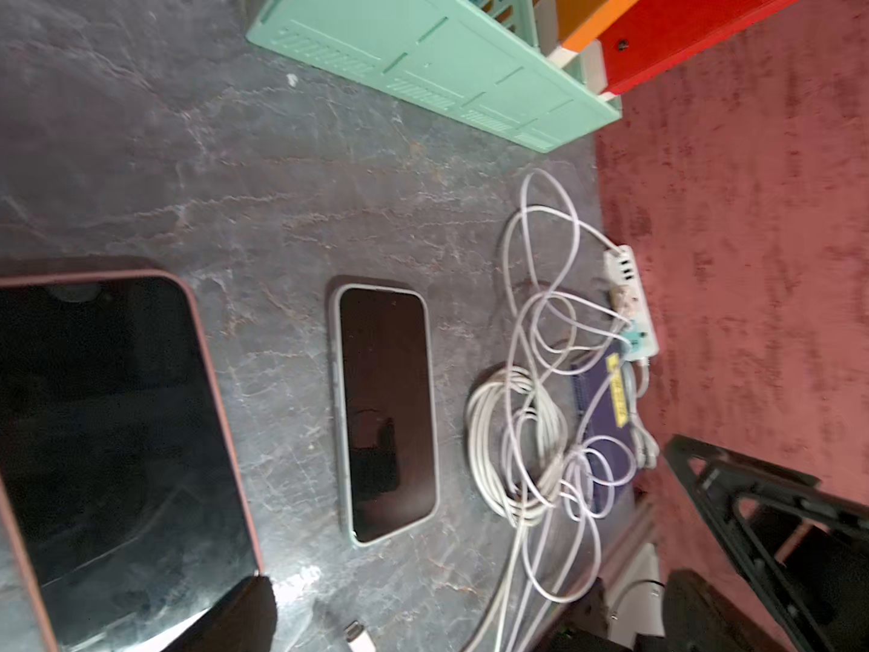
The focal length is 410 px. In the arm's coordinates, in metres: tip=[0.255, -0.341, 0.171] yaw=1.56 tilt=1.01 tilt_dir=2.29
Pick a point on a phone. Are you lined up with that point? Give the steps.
Phone: at (378, 319)
Where the gripper would land if lowered vertically: (225, 504)
Offset right in the image ≈ 0.082 m
Offset up in the image ≈ 0.098 m
Image right, in the arm's axes = (cos(yaw), sin(yaw)) = (cos(1.56), sin(1.56)) = (0.011, 1.000)
Image up, in the arm's axes = (-sin(yaw), cos(yaw)) = (-1.000, 0.011)
Move = offset right × image right + offset up × image up = 0.082 × (0.011, 1.000) + 0.098 × (-1.000, 0.011) = (-0.097, 0.083) m
New position = tip + move = (0.255, -0.341) + (-0.097, 0.083) = (0.158, -0.258) m
Length of the move = √((-0.097)² + 0.083²) = 0.128 m
Lined up (within 0.02 m)? 0.128 ≥ 0.02, so no
